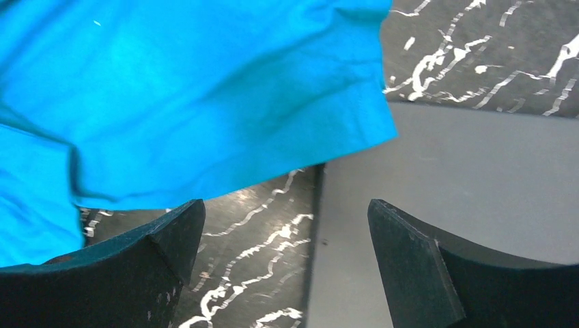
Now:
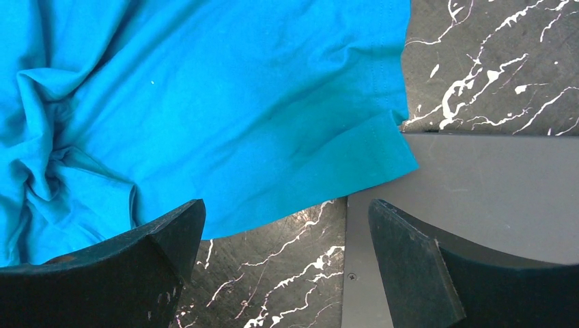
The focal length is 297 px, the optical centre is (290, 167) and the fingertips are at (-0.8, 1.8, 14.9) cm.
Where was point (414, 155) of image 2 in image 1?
[395, 123]
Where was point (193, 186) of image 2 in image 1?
[149, 149]
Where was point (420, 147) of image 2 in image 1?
[398, 116]
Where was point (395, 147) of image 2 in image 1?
[379, 114]
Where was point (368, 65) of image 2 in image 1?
[348, 30]
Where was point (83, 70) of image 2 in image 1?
out of view
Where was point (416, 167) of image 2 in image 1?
[395, 135]
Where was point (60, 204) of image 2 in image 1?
out of view
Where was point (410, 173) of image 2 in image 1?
[388, 141]
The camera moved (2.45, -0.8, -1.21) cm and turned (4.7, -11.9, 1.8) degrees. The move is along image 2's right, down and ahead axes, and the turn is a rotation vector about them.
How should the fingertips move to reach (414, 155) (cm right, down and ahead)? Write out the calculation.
Same point in image 1: (395, 123)
Lens distortion: small
Corrected for the turn = (395, 123) rotated by (-4.7, 11.9, -1.8) degrees = (468, 140)
Shift in x = 468 - 414 = 54 px
Pixels from centre = 468 - 290 = 178 px
Depth = (focal length * move right - pixels from centre * move ahead) / shift = (297 * 2.45 - 178 * (-1.21)) / 54 = (727.65 - (-215.38)) / 54 = 943.03 / 54 = 17.5 cm
Right of the camera = (x - centre x) * depth / focal length = (414 - 290) * 17.5 / 297 = 7.3 cm
Down from the camera = (y - centre y) * depth / focal length = (155 - 167) * 17.5 / 297 = -0.7 cm
Offset = (right, down, depth) - fingertips = (7.3, -0.7, 17.5) - (-0.8, 1.8, 14.9) = (8.1, -2.5, 2.6) cm
Between the fingers? no
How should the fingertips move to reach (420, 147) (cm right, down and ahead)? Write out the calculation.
Same point in image 1: (398, 116)
Lens distortion: small
Corrected for the turn = (398, 116) rotated by (-4.7, 11.9, -1.8) degrees = (471, 132)
Shift in x = 471 - 420 = 51 px
Pixels from centre = 471 - 290 = 181 px
Depth = (focal length * move right - pixels from centre * move ahead) / shift = (297 * 2.45 - 181 * (-1.21)) / 51 = (727.65 - (-219.01)) / 51 = 946.66 / 51 = 18.6 cm
Right of the camera = (x - centre x) * depth / focal length = (420 - 290) * 18.6 / 297 = 8.1 cm
Down from the camera = (y - centre y) * depth / focal length = (147 - 167) * 18.6 / 297 = -1.3 cm
Offset = (right, down, depth) - fingertips = (8.1, -1.3, 18.6) - (-0.8, 1.8, 14.9) = (8.9, -3.1, 3.7) cm
Between the fingers? no
